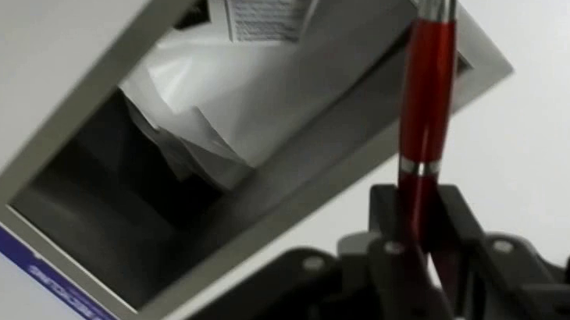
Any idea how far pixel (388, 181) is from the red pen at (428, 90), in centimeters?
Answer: ~21.2 cm
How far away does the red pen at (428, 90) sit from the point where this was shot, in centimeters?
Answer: ~14.2 cm
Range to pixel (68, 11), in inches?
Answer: ~13.6 in
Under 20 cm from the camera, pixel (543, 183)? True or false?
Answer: false
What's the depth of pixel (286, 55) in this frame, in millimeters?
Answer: ~427 mm
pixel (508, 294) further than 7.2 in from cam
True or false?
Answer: false
